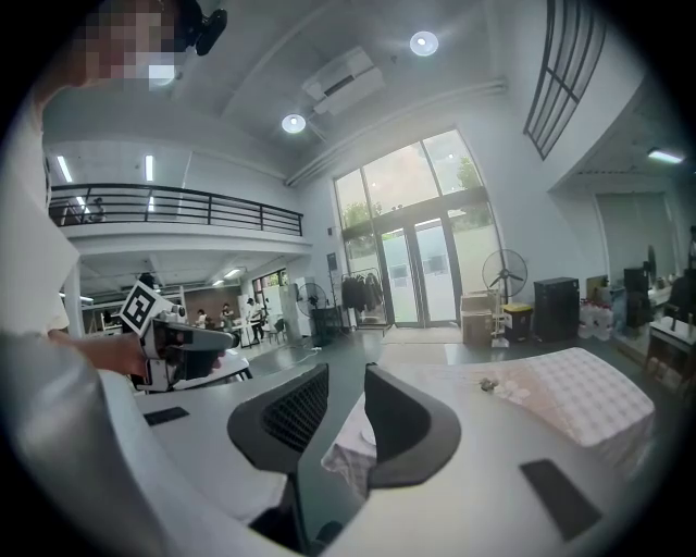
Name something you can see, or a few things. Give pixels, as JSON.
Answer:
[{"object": "table", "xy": [587, 397]}]

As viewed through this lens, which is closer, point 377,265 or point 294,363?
point 294,363

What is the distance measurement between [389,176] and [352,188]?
1060mm

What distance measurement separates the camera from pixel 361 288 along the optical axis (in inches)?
142.90

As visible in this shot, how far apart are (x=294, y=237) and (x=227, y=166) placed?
2.452 meters

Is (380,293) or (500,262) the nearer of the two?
(500,262)

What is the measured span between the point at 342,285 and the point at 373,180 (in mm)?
2845

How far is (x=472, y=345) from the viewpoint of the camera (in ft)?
7.104

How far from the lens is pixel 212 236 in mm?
2512

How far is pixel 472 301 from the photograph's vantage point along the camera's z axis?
254.6cm

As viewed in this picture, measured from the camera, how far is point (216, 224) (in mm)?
2766

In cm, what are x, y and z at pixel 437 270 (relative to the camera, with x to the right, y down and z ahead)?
(190.4, -27.7, 324.8)

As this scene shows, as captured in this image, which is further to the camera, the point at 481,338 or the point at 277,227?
the point at 277,227

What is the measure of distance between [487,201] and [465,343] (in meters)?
2.783

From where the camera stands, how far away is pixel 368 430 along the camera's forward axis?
45.2cm

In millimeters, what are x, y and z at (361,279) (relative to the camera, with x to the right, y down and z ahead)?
(290, -94, 3689)

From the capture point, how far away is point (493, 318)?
6.921 ft

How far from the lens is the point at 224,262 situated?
13.101ft
